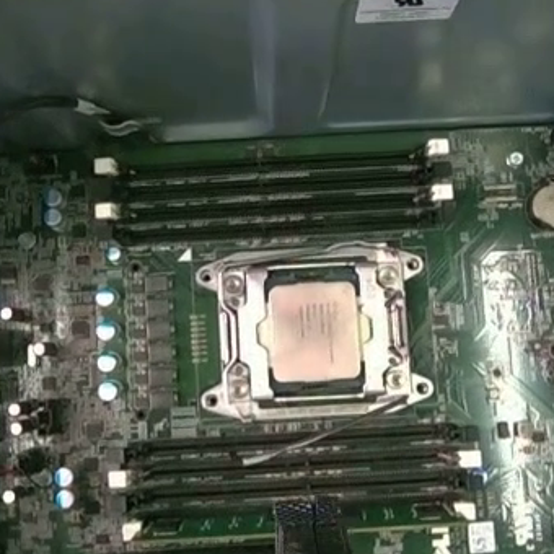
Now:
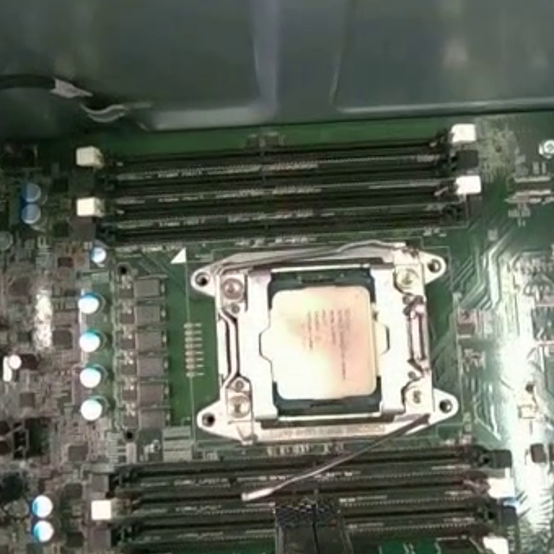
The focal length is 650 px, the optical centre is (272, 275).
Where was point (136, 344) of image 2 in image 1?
[147, 334]
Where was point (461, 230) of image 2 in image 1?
[437, 232]
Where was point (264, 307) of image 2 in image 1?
[261, 300]
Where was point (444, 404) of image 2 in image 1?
[420, 387]
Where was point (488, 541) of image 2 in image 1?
[458, 506]
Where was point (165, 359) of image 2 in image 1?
[173, 347]
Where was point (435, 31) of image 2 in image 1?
[410, 62]
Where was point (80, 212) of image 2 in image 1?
[98, 215]
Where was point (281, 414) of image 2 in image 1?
[276, 395]
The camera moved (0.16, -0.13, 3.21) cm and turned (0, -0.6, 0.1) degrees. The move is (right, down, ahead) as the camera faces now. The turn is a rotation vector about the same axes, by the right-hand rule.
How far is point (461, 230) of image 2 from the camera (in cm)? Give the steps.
Same point in image 1: (437, 232)
Lens distortion: small
With the camera's turn undone = (437, 232) rotated by (0, 0.6, -0.1) degrees = (444, 232)
Parallax in x = 444 - 461 = -17 px
Pixels from centre = 444 - 272 = 172 px
Depth = (focal length · move right - pixels from centre · move ahead) / parallax = (650 · 0.16 - 172 · 3.21) / (-17) = (104 - 552.12) / (-17) = -448.12 / (-17) = 26.4 cm
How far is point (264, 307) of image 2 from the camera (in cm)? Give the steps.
Same point in image 1: (261, 300)
Lens distortion: small
With the camera's turn undone = (261, 300) rotated by (0, 0.6, -0.1) degrees = (268, 300)
Parallax in y = 300 - 307 = -7 px, too small to triangulate
Depth by eye ≈ 25.5 cm
